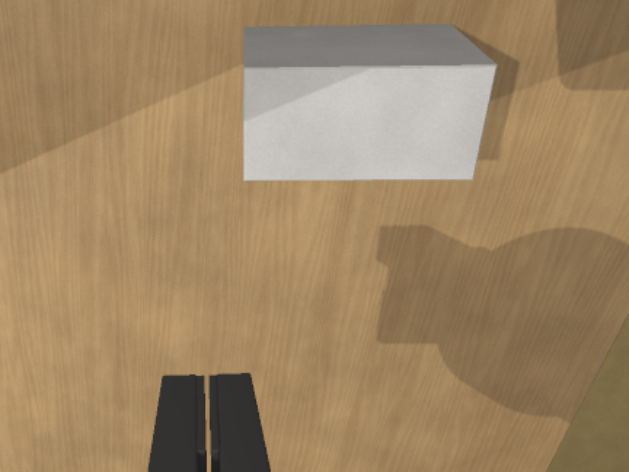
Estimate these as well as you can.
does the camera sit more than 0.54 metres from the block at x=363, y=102 no
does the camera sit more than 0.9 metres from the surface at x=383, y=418 no
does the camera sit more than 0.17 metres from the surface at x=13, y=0 yes
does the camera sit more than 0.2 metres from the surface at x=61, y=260 yes
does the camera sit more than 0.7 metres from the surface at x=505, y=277 no
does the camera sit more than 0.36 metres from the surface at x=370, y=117 no
